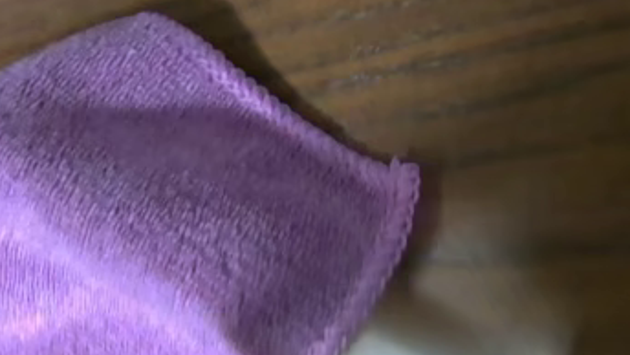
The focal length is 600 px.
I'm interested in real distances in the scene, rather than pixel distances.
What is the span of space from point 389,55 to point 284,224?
36mm

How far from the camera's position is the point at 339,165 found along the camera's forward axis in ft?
0.371

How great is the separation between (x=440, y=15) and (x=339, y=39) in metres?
0.020

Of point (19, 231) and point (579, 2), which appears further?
point (19, 231)

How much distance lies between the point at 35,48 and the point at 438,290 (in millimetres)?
117

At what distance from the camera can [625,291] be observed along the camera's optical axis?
91 millimetres

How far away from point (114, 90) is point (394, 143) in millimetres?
56

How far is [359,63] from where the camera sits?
113 millimetres

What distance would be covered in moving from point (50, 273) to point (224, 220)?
0.051 metres

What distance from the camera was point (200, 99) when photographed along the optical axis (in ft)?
0.397

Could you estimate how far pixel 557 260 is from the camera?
9.6cm

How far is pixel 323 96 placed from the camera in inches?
4.59

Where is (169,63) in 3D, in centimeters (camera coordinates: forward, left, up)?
(12.1, 2.9, 2.2)

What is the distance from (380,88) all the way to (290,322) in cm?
4.6

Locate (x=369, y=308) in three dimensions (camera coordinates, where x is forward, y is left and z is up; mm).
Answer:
(111, -10, -25)

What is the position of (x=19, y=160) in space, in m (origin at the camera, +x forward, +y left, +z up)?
(0.114, 0.055, 0.003)

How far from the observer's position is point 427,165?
107mm

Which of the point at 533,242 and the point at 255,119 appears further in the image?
the point at 255,119

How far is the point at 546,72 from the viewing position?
0.317 ft

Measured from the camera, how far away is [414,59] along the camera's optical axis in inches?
4.23

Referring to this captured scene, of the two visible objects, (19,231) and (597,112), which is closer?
(597,112)
